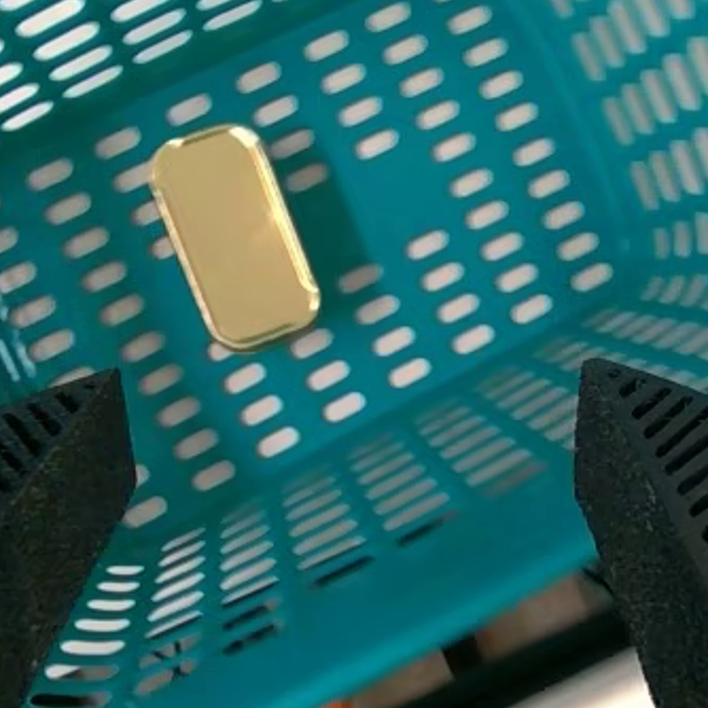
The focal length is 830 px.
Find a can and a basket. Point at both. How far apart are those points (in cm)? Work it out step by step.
Can: at (236, 236), depth ≈ 35.9 cm
Basket: at (452, 151), depth ≈ 42.0 cm
Gap in the image plane ≈ 11.1 cm
Depth gap = 42.0 - 35.9 = 6.1 cm
Distance = √(gap in the image plane² + depth gap²) = √(11.1² + 6.1²) = 12.7 cm
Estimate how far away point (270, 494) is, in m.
0.393
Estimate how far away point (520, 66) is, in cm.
42.1
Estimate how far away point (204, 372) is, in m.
0.407
